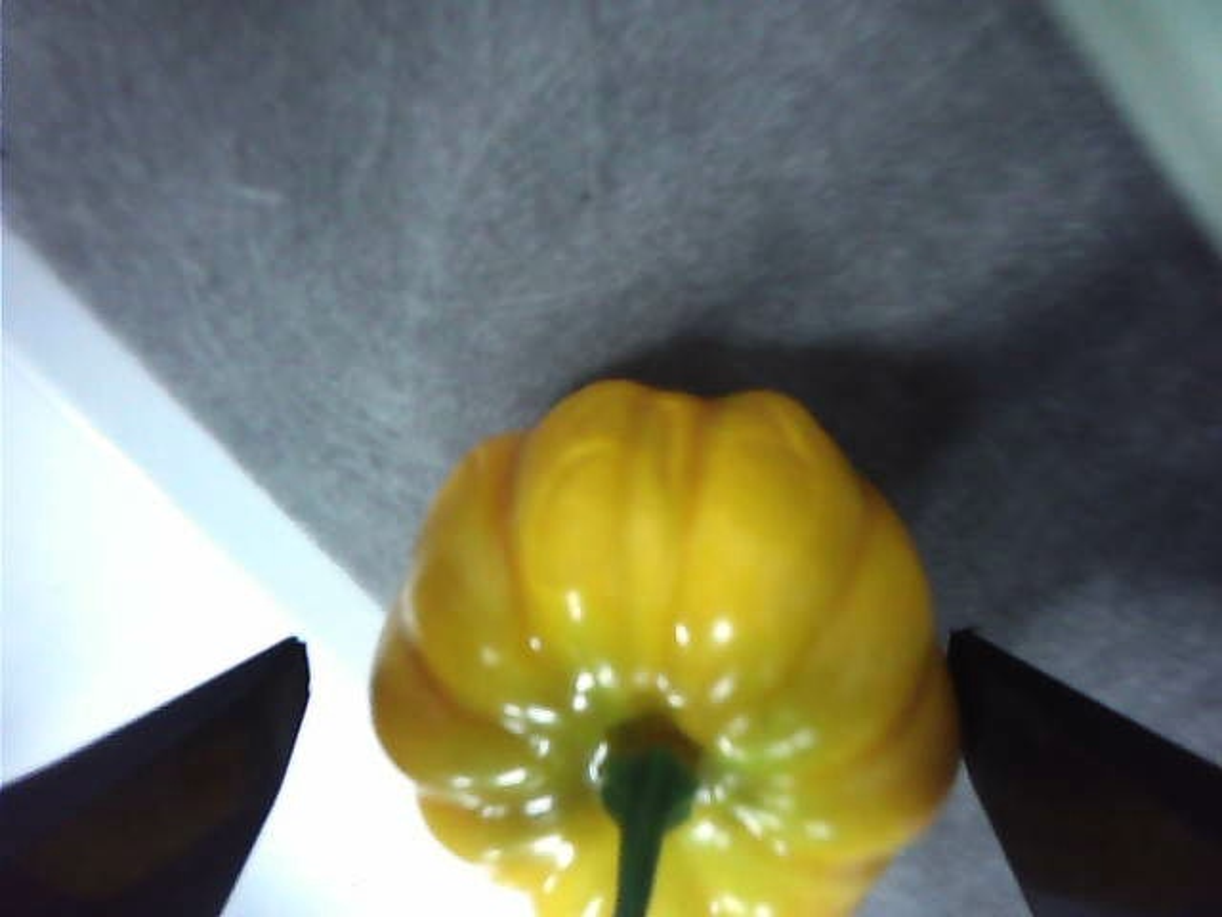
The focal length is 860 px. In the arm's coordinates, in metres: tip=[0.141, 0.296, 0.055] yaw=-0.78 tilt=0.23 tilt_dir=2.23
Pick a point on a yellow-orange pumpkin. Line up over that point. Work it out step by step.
Yellow-orange pumpkin: at (669, 629)
Going straight down, the gripper lands at: (633, 662)
Offset right in the image ≈ 0.008 m
Offset up in the image ≈ 0.018 m
Image right, in the arm's axes = (cos(yaw), sin(yaw)) = (cos(-0.78), sin(-0.78)) = (0.711, -0.703)
Image up, in the arm's axes = (-sin(yaw), cos(yaw)) = (0.703, 0.711)
Move = offset right × image right + offset up × image up = 0.008 × (0.711, -0.703) + 0.018 × (0.703, 0.711) = (0.018, 0.007) m
Goal = tip + move = (0.141, 0.296) + (0.018, 0.007) = (0.159, 0.303) m
Distance to move = √(0.018² + 0.007²) = 0.019 m
Already lined up (within 0.02 m)? 0.019 < 0.02, so yes
